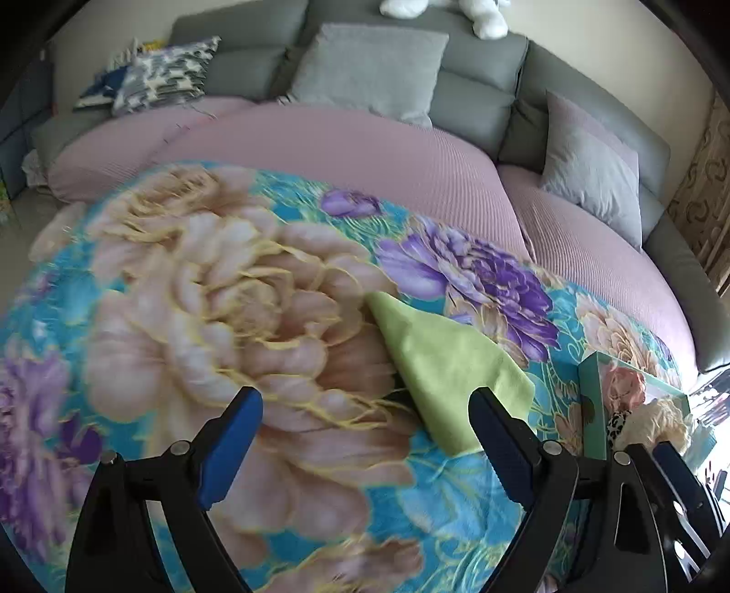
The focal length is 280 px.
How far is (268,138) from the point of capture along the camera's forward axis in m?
0.390

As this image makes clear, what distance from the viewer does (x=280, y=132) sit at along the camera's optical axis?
0.410 m

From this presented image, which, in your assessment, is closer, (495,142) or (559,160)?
(559,160)

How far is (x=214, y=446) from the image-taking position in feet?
0.229

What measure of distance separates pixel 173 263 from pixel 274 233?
0.318 ft

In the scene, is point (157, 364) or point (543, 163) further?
point (543, 163)

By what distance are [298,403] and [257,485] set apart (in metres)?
0.056

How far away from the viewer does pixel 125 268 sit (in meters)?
0.180

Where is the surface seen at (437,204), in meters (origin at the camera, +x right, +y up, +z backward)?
(0.099, 0.148, -0.348)

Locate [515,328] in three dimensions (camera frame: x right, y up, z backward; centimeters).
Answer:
(13.9, -1.3, -23.1)

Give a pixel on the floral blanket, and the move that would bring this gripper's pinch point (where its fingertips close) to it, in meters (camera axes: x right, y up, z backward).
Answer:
(205, 296), offset (-0.120, 0.048, -0.057)

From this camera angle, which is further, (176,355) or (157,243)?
(157,243)

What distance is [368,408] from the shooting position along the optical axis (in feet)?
0.546

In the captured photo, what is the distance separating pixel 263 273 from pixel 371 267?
91 millimetres

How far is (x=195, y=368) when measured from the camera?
15.8 cm

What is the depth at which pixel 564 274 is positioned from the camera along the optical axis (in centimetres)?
35.8

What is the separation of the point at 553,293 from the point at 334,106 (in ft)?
2.048

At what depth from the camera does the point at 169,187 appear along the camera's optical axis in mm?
262
